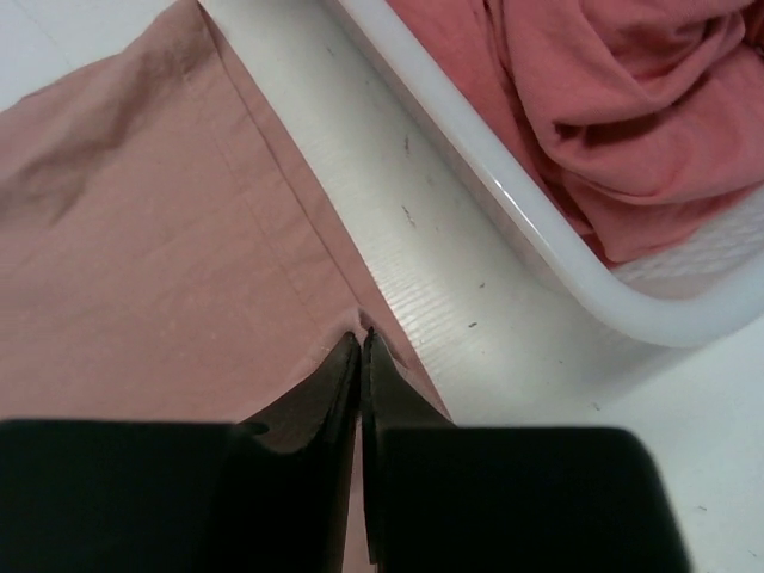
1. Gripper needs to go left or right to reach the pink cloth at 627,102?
right
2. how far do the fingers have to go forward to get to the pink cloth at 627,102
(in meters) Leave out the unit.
0.059
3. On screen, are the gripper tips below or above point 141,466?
above
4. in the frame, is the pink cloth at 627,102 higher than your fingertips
yes
